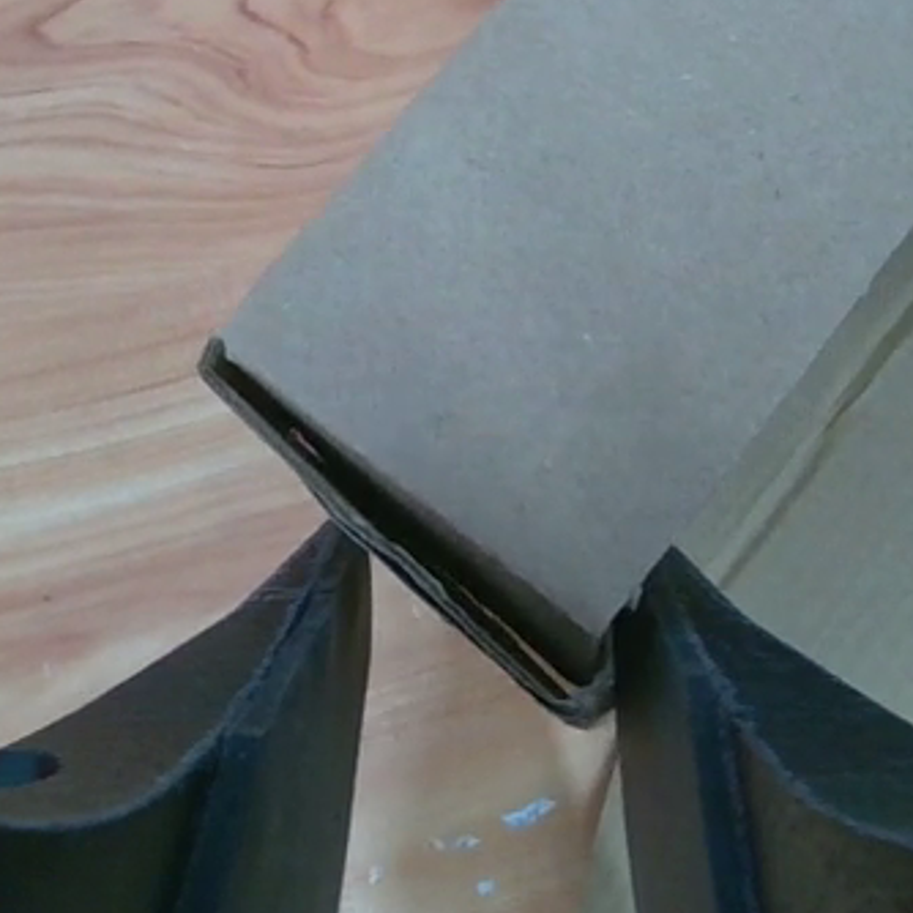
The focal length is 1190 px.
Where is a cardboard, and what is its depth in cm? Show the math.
Pixel: (515, 351)
Opposite edges: (491, 19), (871, 281)
Span in the image = √((871 - 491)² + (281 - 19)²) = 462 px
Actual span ≈ 4.8 cm
Depth = focal length × actual span / span in the image = 1190 × 4.8 / 462 = 12.4 cm
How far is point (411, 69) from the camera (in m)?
0.220
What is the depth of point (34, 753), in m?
0.076
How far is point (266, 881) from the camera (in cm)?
8.1
